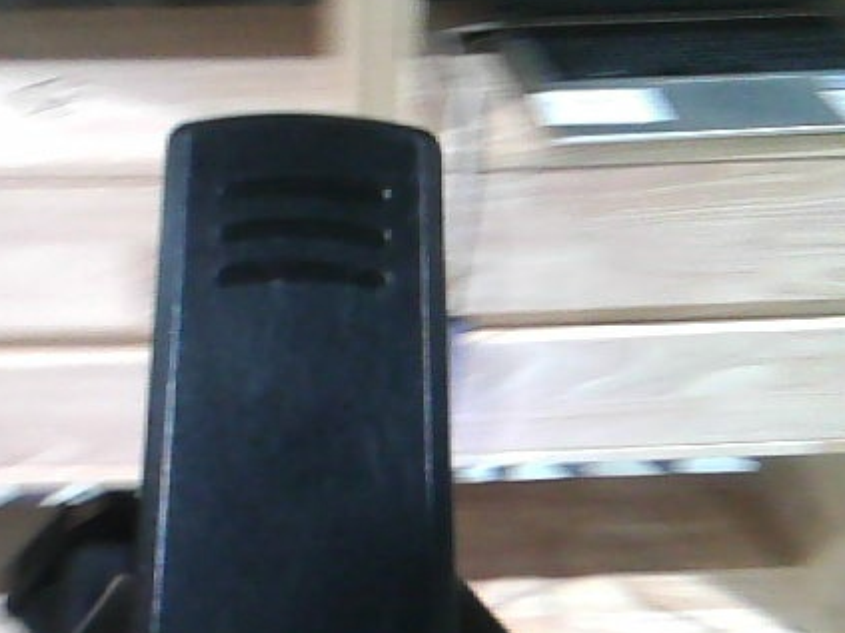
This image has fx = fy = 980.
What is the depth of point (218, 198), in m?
0.11
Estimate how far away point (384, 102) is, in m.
0.60
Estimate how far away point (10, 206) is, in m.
0.70
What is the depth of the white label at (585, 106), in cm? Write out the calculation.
Real size ≈ 9.6 cm
Edges: (536, 106), (670, 106)
Apparent size = 670 - 536 = 134 px
Distance = focal length · real size / apparent size = 980 · 9.6 / 134 = 70.2 cm
